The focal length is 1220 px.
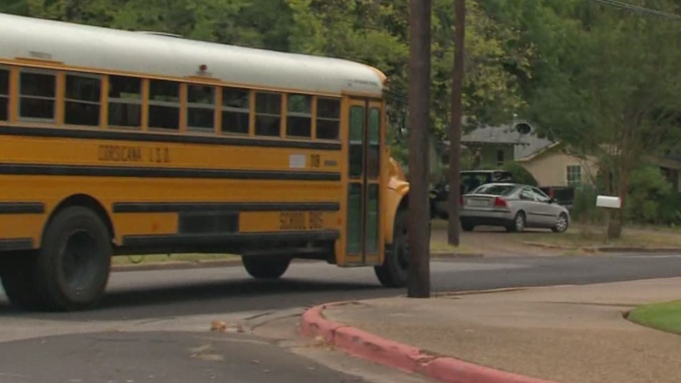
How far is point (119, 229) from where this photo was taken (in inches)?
541

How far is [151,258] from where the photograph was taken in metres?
20.6

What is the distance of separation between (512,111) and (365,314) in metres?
22.8

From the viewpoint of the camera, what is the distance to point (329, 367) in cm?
1007

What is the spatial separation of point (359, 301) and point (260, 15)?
1441 centimetres

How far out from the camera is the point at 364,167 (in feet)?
55.9

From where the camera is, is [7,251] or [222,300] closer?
[7,251]

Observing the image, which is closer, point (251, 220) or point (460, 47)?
point (251, 220)

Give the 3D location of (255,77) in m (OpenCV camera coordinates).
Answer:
(-1.06, -1.43, 15.22)

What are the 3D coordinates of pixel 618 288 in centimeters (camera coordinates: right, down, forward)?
(415, 145, 1834)

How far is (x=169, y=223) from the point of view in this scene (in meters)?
14.3

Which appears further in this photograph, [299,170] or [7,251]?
[299,170]

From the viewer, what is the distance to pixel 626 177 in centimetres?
3382

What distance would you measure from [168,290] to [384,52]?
13.2 metres

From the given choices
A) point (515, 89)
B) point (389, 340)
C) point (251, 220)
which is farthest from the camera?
point (515, 89)

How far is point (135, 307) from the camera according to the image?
46.8 feet

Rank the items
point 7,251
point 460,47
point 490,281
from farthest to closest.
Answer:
point 460,47 > point 490,281 > point 7,251

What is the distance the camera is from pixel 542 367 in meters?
9.50

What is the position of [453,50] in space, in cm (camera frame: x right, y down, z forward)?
(281, -349, 3036)

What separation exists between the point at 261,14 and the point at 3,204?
16.2m

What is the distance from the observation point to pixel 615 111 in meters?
32.7

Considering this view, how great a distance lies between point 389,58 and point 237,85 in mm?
14092

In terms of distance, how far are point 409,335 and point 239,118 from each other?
499 centimetres
